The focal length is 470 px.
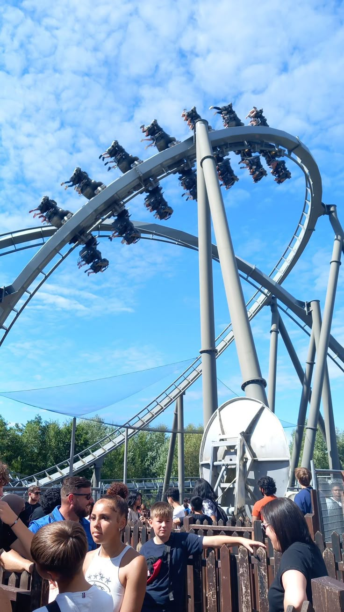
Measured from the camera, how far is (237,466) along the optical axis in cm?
567

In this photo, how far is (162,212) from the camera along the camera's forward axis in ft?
40.2

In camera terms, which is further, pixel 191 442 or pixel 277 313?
pixel 191 442

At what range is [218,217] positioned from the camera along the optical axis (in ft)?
27.6

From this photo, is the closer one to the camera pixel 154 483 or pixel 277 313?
pixel 277 313

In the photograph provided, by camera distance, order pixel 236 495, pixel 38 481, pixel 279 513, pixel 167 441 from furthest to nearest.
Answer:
pixel 167 441 > pixel 38 481 > pixel 236 495 > pixel 279 513

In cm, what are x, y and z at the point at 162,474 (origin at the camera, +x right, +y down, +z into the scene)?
(-82, 1519, 4266)

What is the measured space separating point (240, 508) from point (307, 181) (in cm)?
1108

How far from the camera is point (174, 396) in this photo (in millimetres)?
15359

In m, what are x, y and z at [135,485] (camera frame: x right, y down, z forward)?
(-1.29, 6.30, 16.55)

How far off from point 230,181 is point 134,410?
7.20 metres

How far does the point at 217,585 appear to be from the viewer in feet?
10.4

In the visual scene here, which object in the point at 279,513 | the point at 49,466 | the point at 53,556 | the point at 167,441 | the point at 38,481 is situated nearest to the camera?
the point at 53,556

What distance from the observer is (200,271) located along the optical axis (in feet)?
28.0

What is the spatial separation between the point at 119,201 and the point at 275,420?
307 inches

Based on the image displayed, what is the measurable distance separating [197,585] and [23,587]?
1611 mm

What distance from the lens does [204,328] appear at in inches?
312

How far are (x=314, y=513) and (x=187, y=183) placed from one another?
31.0 ft

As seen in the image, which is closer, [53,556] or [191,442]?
[53,556]

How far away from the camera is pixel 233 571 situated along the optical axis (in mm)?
2975

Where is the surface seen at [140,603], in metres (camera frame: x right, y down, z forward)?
(-0.14, 1.32, 2.10)

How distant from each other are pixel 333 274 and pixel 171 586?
11920 mm

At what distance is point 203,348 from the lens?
7.80m
